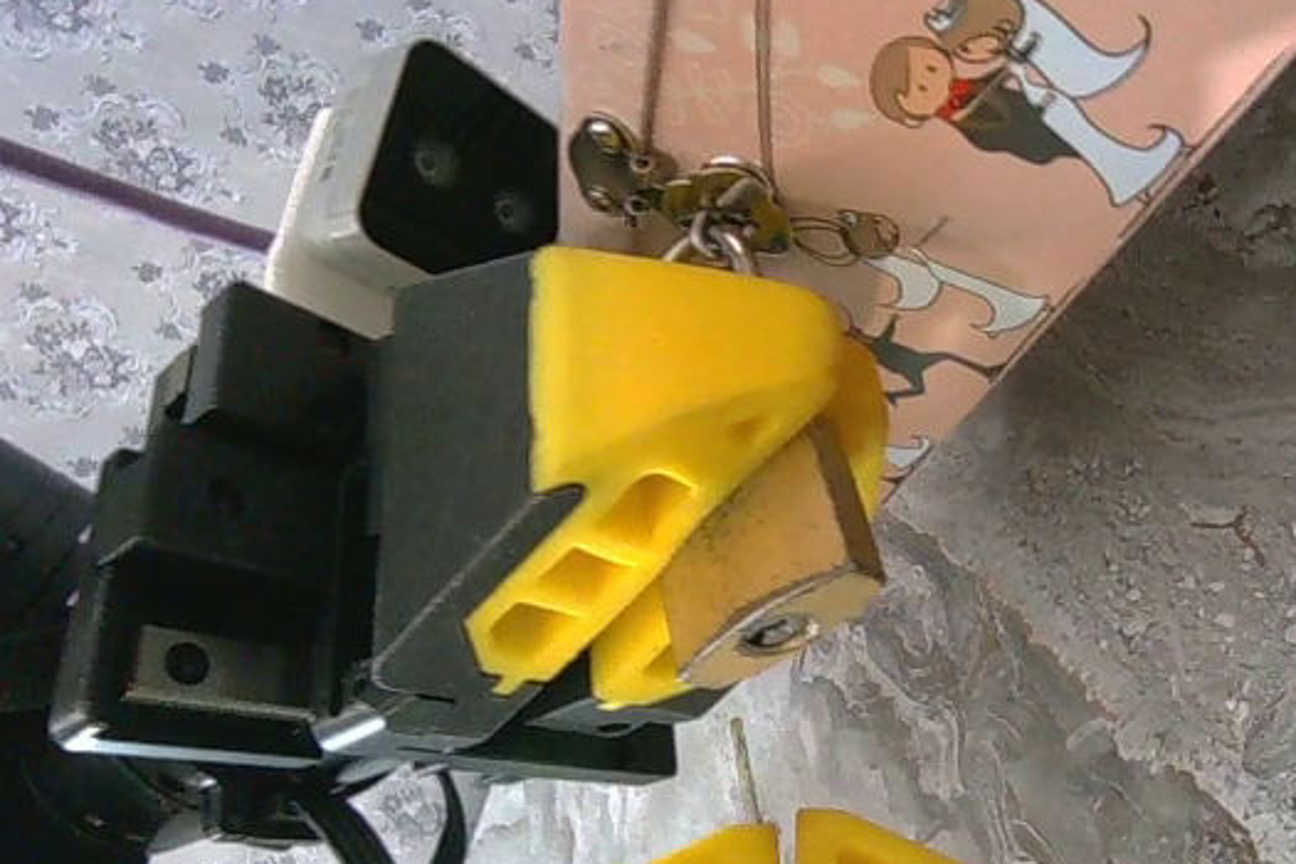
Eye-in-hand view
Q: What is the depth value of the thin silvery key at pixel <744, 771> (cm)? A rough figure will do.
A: Approx. 34 cm.
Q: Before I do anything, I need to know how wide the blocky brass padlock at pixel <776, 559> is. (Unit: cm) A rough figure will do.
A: Approx. 2 cm.
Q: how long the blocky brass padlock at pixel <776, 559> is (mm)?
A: Approx. 30 mm.
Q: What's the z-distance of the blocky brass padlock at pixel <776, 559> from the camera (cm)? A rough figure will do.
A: Approx. 12 cm.
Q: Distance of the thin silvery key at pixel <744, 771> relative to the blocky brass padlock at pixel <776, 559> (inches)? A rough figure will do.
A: Approx. 10 in.
